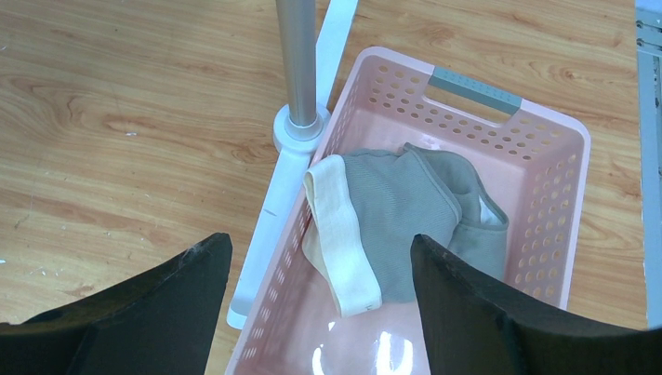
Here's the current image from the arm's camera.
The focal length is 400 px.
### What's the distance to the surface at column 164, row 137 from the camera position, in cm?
38.9

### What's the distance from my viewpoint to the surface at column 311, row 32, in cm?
25.1

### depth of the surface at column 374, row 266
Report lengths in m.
0.324

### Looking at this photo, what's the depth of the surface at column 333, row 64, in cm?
41.2

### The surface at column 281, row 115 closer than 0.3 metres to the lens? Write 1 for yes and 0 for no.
0

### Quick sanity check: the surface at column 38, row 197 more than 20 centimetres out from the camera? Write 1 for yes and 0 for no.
1

